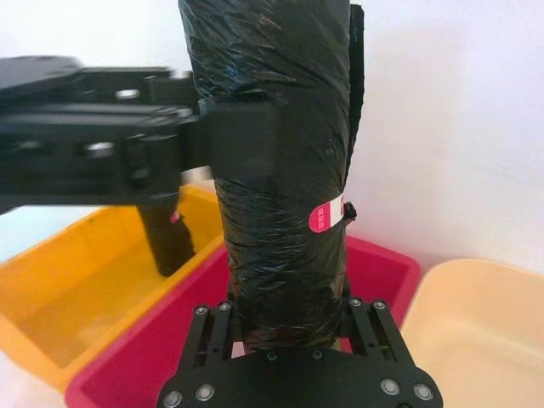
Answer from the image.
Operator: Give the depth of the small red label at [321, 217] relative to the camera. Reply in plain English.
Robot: Maybe 4.7 inches.
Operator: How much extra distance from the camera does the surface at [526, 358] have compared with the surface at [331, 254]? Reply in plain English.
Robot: Around 6.8 inches deeper.
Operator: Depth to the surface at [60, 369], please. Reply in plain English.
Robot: Around 9.5 inches.
